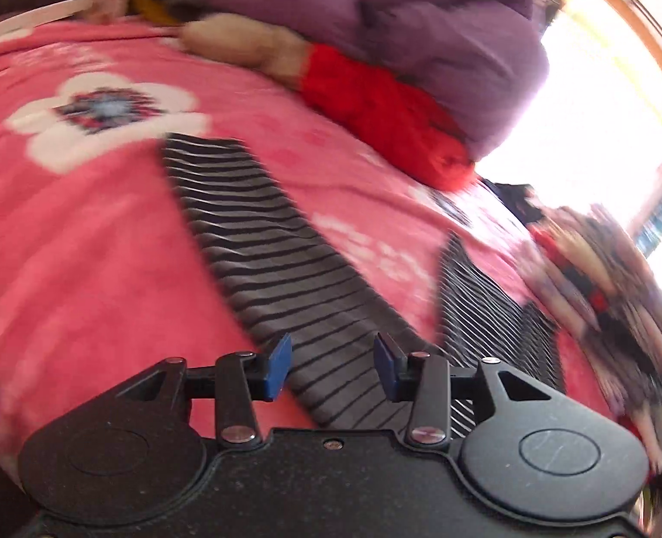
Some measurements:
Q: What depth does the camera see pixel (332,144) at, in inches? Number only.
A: 17.0
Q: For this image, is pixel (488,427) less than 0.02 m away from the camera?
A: no
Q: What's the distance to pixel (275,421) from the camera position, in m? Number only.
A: 0.153
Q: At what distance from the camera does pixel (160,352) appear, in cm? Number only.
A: 14.1
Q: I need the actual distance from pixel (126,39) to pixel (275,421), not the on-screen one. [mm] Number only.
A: 588
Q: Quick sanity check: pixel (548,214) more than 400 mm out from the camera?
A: yes
